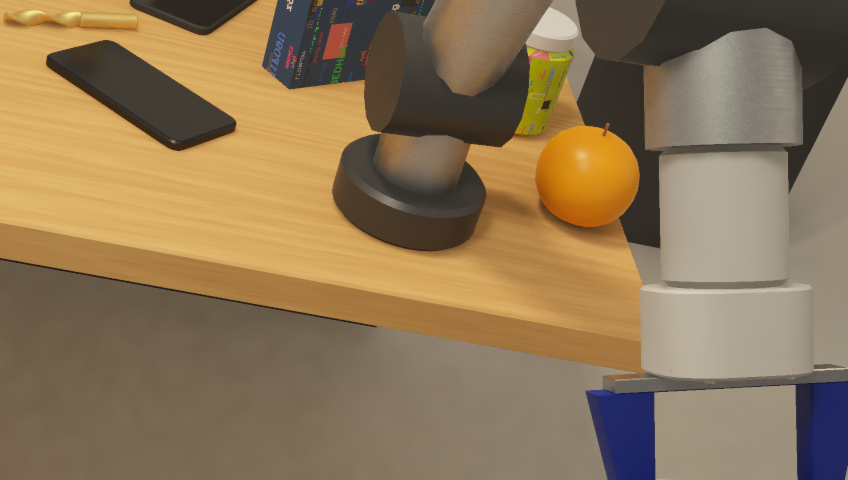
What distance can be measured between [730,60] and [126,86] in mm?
580

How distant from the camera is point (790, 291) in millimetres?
515

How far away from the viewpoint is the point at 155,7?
3.601ft

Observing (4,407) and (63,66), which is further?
(4,407)

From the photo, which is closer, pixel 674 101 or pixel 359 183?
pixel 674 101

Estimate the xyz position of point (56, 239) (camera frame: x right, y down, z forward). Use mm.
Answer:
(-230, 0, 819)

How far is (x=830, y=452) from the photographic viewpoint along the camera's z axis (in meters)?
0.542

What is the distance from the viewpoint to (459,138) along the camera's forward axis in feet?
2.923

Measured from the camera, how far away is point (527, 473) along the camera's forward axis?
179.1 centimetres

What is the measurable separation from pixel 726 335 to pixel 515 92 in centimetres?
39.1

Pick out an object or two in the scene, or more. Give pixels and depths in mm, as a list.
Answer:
- phone (141, 94): 970 mm

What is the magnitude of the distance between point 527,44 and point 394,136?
209 mm

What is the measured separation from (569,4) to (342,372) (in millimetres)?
1764

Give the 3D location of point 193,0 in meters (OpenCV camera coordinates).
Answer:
(-0.199, -0.206, 1.130)

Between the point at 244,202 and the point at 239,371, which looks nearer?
the point at 244,202

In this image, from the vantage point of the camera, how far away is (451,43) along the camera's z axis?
32.63 inches

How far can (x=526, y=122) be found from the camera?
1.093 meters

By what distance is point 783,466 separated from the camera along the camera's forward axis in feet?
6.463
